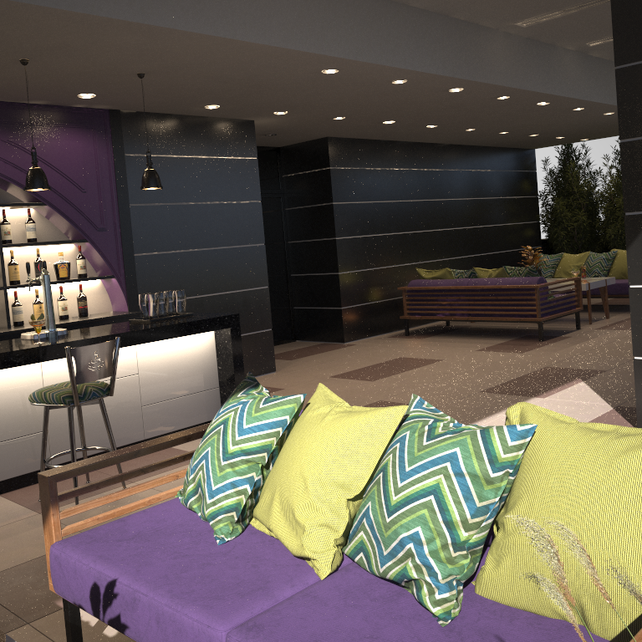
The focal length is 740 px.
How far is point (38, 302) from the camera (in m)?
6.30
